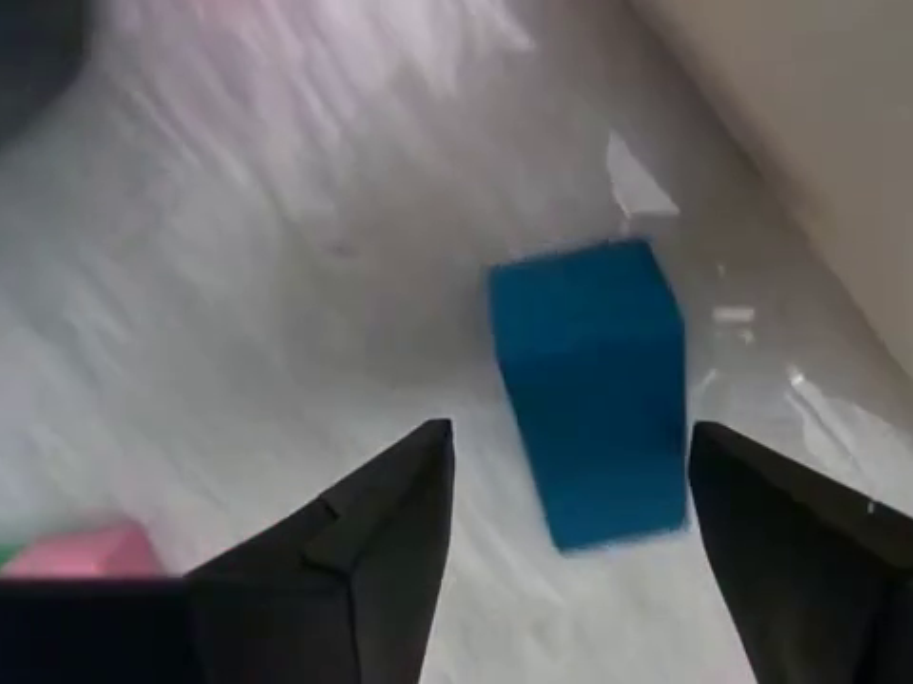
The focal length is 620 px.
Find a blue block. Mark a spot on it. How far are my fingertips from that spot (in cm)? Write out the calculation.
Where the fingertips would meet: pixel (576, 447), depth ~ 10.9 cm
Blue block: pixel (592, 388), depth ~ 10.1 cm
Ahead = object depth - fingertip depth = 10.1 - 10.9 = -0.8 cm
Right of the fingertips ~ 0.2 cm
Down from the fingertips ~ -1.1 cm
Straight-line distance = sqrt(ahead**2 + right**2 + down**2) = sqrt((-0.8)**2 + 0.2**2 + (-1.1)**2) = 1.4 cm
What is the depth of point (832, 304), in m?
0.12
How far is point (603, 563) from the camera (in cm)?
13.9
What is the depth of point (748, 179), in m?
0.11
